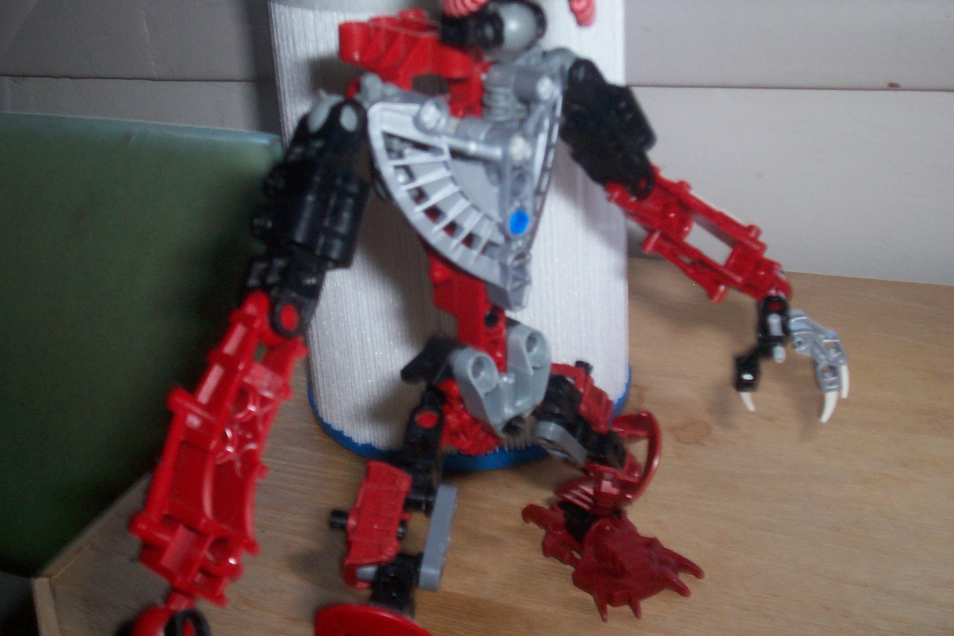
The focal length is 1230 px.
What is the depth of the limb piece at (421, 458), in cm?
34.5
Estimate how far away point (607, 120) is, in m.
0.369
